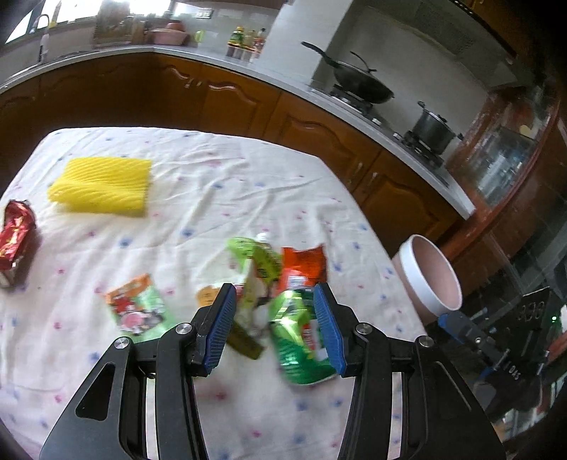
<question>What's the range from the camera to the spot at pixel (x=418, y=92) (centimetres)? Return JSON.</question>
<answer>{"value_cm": 86.4}</answer>
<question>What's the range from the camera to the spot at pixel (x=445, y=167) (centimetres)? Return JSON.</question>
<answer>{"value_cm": 99.8}</answer>
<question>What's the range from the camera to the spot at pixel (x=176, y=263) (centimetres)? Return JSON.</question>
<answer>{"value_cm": 21.1}</answer>
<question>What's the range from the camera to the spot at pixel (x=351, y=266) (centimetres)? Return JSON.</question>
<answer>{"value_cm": 30.6}</answer>
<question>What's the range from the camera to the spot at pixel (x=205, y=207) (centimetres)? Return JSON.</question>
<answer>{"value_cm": 27.7}</answer>
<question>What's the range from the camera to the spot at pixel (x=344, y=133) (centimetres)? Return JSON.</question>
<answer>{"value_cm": 74.5}</answer>
